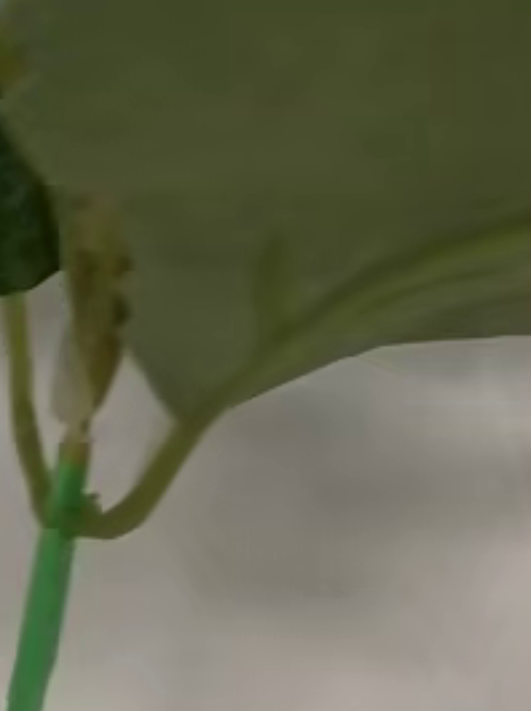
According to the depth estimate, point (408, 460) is 5.2 inches from the camera.
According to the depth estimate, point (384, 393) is 5.2 inches from the camera.
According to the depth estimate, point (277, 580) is 5.3 inches from the camera.
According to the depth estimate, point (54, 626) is 5.3 inches from the camera.
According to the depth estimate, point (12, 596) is 5.3 inches from the camera.
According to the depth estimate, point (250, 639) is 5.3 inches from the camera.
